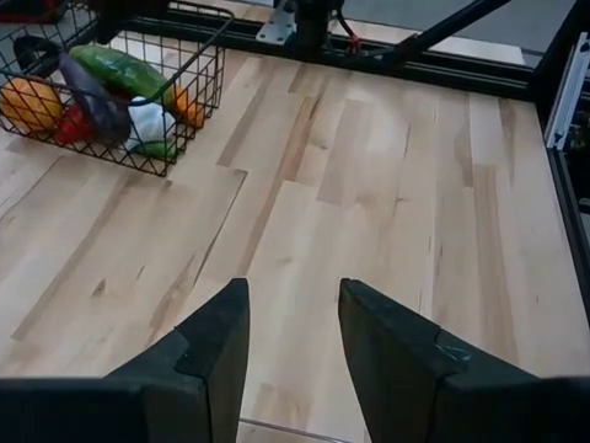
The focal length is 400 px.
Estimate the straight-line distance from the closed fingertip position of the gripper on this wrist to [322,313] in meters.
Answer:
0.269

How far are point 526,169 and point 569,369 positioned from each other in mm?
265

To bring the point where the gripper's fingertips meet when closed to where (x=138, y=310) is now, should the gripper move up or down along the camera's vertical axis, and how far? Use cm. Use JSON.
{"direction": "down", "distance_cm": 6.2}

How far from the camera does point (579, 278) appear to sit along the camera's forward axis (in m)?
0.426

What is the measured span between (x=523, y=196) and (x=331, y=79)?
319mm

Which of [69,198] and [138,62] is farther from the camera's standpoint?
[138,62]

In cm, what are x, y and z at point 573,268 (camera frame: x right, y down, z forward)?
(28.5, 4.9, 43.2)

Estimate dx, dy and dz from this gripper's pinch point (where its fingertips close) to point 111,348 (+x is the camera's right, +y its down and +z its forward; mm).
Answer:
(-158, 89, 217)

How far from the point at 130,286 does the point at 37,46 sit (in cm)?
46.3

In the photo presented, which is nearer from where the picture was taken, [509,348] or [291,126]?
[509,348]

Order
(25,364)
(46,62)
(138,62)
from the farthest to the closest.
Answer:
(46,62)
(138,62)
(25,364)

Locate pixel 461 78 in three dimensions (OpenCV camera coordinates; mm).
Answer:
(254, -220, 635)

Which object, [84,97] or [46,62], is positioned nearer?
[84,97]

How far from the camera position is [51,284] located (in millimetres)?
358

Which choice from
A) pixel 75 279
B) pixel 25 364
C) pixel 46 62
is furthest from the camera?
pixel 46 62

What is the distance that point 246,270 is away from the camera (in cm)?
39.1

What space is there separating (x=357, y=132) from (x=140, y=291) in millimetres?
348

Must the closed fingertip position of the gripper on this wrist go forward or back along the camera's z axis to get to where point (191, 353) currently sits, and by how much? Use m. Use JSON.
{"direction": "back", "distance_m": 0.046}

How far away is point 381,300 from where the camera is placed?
9.2 centimetres

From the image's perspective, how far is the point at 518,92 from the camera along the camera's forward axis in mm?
632

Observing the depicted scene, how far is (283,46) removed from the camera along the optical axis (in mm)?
654

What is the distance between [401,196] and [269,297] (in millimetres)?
207

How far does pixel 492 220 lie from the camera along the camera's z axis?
467 millimetres

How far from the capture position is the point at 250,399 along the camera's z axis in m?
0.314

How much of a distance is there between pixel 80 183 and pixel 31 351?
201 millimetres

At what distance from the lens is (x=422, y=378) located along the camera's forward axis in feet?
0.210

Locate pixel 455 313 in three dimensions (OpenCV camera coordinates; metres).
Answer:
(0.149, 0.086, 0.385)
